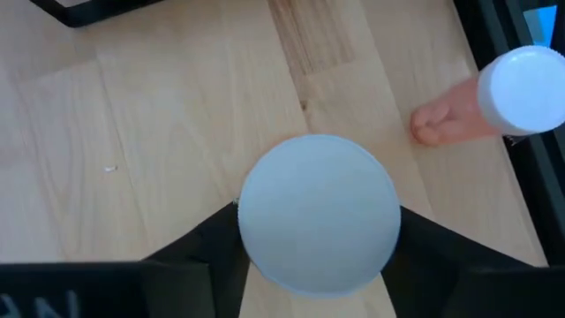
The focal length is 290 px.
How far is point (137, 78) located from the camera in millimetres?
148

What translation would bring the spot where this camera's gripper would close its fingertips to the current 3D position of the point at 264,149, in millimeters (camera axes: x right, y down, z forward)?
(-21, -25, 36)

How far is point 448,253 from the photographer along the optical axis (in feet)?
0.213

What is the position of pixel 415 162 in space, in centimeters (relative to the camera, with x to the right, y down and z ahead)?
(6.7, 0.1, 14.6)

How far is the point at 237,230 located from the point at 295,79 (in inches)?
3.70

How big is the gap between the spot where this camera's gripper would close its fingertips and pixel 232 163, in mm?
54

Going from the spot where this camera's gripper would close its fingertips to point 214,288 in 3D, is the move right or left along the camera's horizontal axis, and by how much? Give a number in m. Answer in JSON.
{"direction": "left", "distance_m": 0.026}

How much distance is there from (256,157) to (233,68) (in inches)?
1.89

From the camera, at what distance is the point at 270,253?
0.256ft

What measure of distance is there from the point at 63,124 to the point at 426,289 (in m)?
0.177

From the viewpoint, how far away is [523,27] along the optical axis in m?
0.143

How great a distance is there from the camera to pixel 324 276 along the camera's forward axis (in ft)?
0.254

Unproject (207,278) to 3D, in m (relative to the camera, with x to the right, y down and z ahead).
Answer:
(-0.017, 0.025, 0.062)

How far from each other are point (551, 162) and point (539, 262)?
0.170ft

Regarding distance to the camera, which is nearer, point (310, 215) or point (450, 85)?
point (310, 215)

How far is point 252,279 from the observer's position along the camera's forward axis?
0.142 m

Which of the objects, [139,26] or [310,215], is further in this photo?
[139,26]

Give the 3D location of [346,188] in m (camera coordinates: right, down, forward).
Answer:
(0.017, 0.007, 0.080)

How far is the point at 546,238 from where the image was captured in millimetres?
146

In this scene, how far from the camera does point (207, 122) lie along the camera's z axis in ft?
0.481

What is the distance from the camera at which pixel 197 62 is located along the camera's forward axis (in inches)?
5.85

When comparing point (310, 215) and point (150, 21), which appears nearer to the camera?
point (310, 215)

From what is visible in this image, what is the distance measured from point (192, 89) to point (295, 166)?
9.2 cm

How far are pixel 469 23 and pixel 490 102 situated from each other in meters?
0.093

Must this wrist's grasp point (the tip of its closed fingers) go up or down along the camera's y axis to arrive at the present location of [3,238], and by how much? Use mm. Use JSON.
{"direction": "down", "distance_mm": 20}
